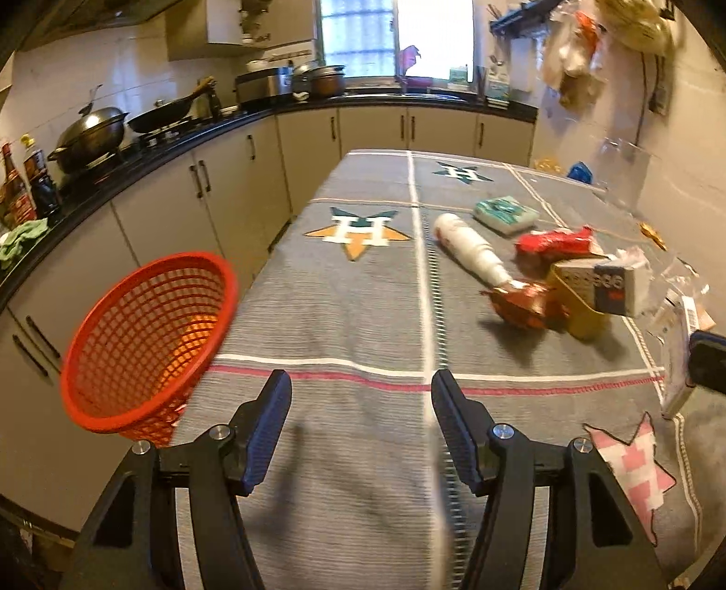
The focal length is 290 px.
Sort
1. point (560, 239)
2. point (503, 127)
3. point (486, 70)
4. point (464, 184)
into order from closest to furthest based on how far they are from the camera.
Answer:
point (560, 239) < point (464, 184) < point (503, 127) < point (486, 70)

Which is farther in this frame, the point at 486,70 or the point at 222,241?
the point at 486,70

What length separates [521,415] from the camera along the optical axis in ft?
0.447

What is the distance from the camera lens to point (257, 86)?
118.9 centimetres

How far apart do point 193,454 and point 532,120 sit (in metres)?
1.733

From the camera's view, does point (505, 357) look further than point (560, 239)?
No

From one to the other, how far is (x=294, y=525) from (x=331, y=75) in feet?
6.507

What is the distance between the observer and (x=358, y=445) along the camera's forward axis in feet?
0.423

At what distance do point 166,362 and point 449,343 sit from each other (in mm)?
336

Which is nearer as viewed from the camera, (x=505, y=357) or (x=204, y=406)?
(x=204, y=406)

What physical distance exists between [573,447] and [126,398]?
0.374 m

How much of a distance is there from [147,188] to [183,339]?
0.622 meters

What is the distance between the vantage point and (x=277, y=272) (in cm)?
23.3

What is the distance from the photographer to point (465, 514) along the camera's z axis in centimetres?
9.8

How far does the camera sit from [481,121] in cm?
120.3

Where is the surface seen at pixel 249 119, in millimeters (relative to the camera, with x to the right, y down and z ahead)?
(-530, -825, 1079)

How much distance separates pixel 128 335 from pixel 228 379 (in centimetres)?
21.2

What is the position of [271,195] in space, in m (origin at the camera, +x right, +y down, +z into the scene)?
(-0.501, -0.547, 1.444)

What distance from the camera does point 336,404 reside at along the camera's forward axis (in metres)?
0.146

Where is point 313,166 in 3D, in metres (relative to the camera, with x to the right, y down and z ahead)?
(-0.284, -0.743, 1.518)

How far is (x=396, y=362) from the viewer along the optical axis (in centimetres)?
16.8

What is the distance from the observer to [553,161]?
33.07 inches

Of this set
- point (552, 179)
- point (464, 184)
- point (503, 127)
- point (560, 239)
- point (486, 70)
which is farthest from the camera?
point (486, 70)
